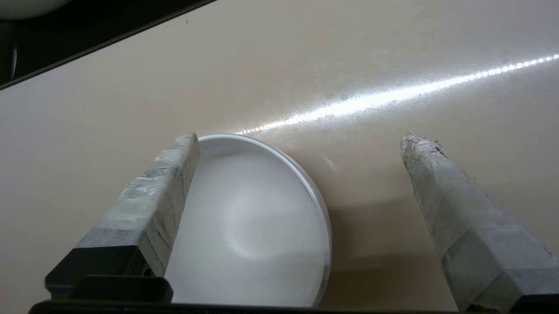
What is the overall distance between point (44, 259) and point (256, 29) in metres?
0.308

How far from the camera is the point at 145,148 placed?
0.244 metres

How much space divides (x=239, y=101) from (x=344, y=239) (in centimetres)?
12.7

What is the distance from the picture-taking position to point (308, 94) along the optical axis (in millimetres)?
200

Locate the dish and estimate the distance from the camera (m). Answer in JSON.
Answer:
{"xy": [253, 226], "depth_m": 0.200}

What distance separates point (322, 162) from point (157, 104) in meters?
0.151

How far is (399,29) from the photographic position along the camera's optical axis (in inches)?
7.17

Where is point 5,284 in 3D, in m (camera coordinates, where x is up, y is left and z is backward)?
(-0.138, 0.294, -0.297)

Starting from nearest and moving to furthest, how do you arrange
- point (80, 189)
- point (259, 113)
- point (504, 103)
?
1. point (504, 103)
2. point (259, 113)
3. point (80, 189)

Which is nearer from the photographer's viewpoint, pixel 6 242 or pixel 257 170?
pixel 257 170

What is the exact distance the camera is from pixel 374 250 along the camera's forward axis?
0.186 meters

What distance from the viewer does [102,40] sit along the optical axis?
25.3cm

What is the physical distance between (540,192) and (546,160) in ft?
0.061

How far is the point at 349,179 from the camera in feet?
0.630

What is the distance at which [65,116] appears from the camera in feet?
0.901

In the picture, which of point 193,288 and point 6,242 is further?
point 6,242

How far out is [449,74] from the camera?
173mm

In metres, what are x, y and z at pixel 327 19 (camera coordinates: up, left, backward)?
(0.096, -0.033, -0.196)
